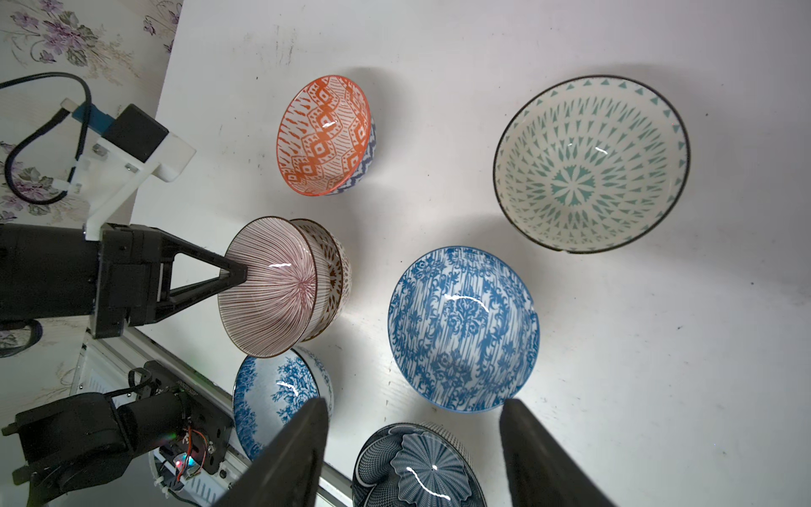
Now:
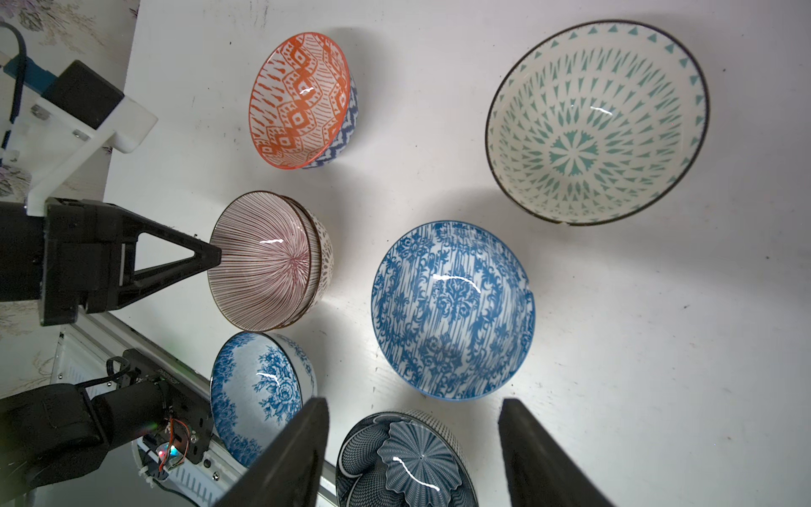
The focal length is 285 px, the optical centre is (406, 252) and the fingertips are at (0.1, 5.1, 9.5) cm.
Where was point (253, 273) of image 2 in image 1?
[262, 298]
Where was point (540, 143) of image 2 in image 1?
[542, 176]
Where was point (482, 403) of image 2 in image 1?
[490, 416]
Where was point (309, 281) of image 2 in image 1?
[316, 305]
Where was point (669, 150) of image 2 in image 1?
[657, 188]
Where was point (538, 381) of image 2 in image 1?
[543, 396]
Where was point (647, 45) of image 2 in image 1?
[635, 97]
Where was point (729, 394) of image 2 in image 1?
[722, 410]
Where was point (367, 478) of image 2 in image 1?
[381, 488]
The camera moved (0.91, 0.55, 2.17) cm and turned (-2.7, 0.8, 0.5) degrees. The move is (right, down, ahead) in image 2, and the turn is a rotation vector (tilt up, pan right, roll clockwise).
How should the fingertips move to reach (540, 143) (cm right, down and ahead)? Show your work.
In image 1: (542, 176)
Lens distortion: small, but non-square pixels can throw off triangulation
Estimated depth ≈ 22.9 cm
Right of the camera ≈ 10.7 cm
Down from the camera ≈ -8.1 cm
Offset = (right, down, depth) − fingertips = (10.7, -8.1, 22.9) − (0.1, 5.1, 9.5) = (10.6, -13.2, 13.4) cm
Is that point where the fingertips would close? no
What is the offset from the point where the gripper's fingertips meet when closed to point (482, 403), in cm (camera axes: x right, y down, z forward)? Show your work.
In image 1: (490, 416)
Lens distortion: small
Corrected for the turn = (490, 416) rotated by (2.7, -0.8, -0.5) degrees = (485, 397)
Disparity in y = 397 − 403 = -6 px, too small to triangulate
Estimated depth ≈ 24.2 cm
Right of the camera ≈ 6.4 cm
Down from the camera ≈ 12.0 cm
Offset = (right, down, depth) − fingertips = (6.4, 12.0, 24.2) − (0.1, 5.1, 9.5) = (6.3, 6.9, 14.7) cm
Is that point where the fingertips would close? no
